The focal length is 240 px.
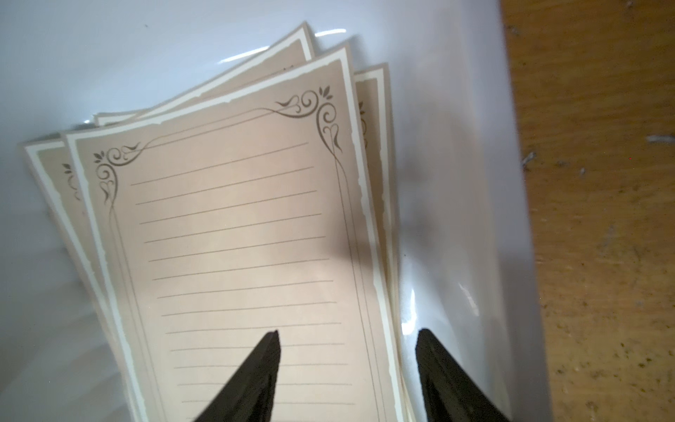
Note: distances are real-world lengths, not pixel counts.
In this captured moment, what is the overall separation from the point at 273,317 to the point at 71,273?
0.425ft

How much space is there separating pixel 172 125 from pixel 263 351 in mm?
130

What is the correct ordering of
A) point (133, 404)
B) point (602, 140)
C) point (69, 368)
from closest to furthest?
1. point (602, 140)
2. point (69, 368)
3. point (133, 404)

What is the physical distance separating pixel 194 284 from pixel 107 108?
0.112 meters

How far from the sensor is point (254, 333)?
146 millimetres

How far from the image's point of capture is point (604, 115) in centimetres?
10.3

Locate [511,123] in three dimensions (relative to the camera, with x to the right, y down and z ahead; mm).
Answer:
(79, -37, 110)

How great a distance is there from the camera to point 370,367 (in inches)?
5.20

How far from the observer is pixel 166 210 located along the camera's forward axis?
5.76 inches

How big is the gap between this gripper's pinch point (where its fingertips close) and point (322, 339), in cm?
4.8

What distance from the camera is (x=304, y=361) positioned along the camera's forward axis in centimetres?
14.1

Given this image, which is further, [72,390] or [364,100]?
[72,390]

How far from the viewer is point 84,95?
134mm

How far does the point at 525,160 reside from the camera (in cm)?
11.0

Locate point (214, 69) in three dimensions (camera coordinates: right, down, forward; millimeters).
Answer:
(-68, -70, 126)

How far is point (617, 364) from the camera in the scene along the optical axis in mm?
112

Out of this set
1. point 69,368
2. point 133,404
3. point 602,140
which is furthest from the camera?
point 133,404

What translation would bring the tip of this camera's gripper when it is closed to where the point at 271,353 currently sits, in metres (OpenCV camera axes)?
(-0.026, -0.002, -0.009)

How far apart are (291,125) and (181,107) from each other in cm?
6.8

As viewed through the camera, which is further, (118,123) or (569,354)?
(118,123)

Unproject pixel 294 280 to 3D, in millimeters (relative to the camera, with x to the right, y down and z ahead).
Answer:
(-27, 39, 136)

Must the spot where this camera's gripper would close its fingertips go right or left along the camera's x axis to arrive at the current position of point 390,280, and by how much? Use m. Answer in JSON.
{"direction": "right", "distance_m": 0.025}

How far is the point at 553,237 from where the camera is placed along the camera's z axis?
112 mm

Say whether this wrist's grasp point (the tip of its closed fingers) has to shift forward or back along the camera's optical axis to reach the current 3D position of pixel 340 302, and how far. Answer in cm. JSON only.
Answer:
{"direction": "forward", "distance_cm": 3.6}

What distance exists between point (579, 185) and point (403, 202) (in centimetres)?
7.8

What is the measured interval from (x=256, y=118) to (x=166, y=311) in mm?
132

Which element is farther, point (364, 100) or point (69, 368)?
point (69, 368)
